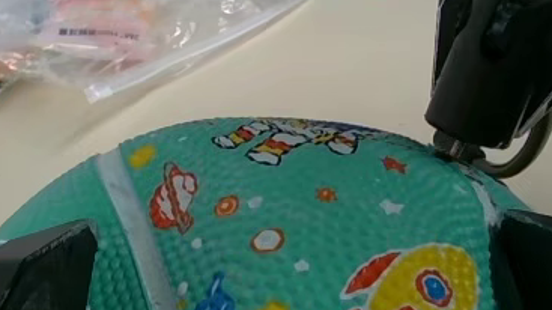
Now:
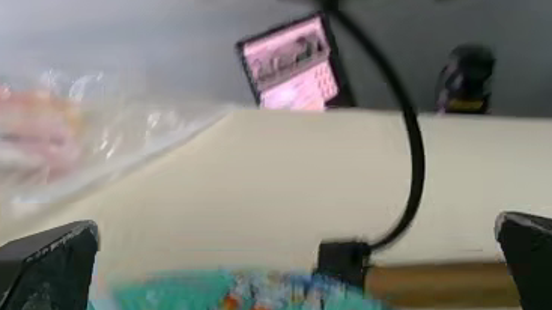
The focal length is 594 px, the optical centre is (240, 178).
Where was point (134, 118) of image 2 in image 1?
[207, 7]
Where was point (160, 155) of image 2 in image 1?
[234, 44]
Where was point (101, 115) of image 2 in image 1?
[175, 6]
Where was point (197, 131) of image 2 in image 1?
[273, 18]
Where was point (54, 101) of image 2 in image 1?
out of view
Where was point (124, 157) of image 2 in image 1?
[197, 46]
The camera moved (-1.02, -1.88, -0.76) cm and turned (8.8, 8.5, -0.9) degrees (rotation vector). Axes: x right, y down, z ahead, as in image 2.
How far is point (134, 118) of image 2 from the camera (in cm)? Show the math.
In image 1: (207, 7)
Lens distortion: small
With the camera's turn undone = (207, 7) rotated by (-8.8, -8.5, 0.9) degrees = (122, 99)
Parallax in y = 99 − 118 = -19 px
Pixels from centre = 99 − 178 = -79 px
Depth = (focal length × move down − pixels from centre × move ahead) ÷ parallax = (594 × (-1.88) − (-79) × (-0.76)) ÷ (-19) = (-1116.72 − 60.04) ÷ (-19) = -1176.76 ÷ (-19) = 61.9 cm
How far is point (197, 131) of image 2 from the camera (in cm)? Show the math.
In image 1: (273, 18)
Lens distortion: small
With the camera's turn undone = (273, 18) rotated by (-8.8, -8.5, 0.9) degrees = (187, 112)
Parallax in y = 112 − 131 = -19 px
Pixels from centre = 112 − 178 = -66 px
Depth = (focal length × move down − pixels from centre × move ahead) ÷ parallax = (594 × (-1.88) − (-66) × (-0.76)) ÷ (-19) = (-1116.72 − 50.16) ÷ (-19) = -1166.88 ÷ (-19) = 61.4 cm
